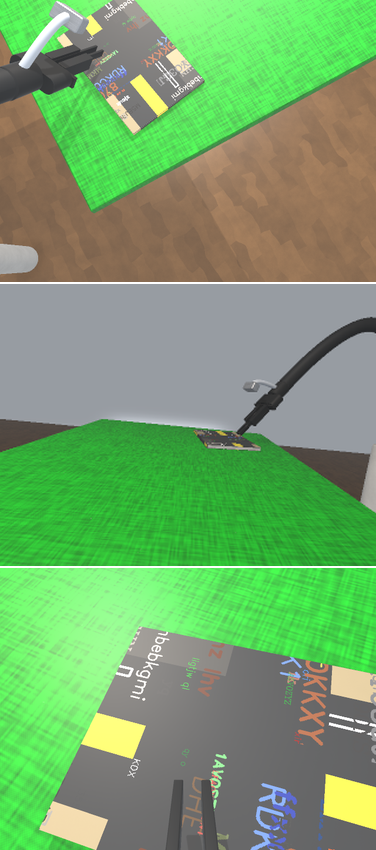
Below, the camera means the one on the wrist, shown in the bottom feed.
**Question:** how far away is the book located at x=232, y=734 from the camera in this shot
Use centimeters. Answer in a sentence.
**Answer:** Seen from the camera, the book located at x=232, y=734 lies at a depth of 16.1 cm.

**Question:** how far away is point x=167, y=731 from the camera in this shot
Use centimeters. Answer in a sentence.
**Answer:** Seen from the camera, point x=167, y=731 lies at a depth of 16.3 cm.

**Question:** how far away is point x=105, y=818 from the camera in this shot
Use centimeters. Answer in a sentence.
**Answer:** Seen from the camera, point x=105, y=818 lies at a depth of 14.2 cm.

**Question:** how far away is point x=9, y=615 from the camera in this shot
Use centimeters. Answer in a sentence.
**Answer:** Seen from the camera, point x=9, y=615 lies at a depth of 22.8 cm.

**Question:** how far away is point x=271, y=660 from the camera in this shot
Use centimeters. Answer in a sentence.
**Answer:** Seen from the camera, point x=271, y=660 lies at a depth of 18.4 cm.

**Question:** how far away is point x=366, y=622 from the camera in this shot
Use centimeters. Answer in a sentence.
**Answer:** Seen from the camera, point x=366, y=622 lies at a depth of 21.0 cm.

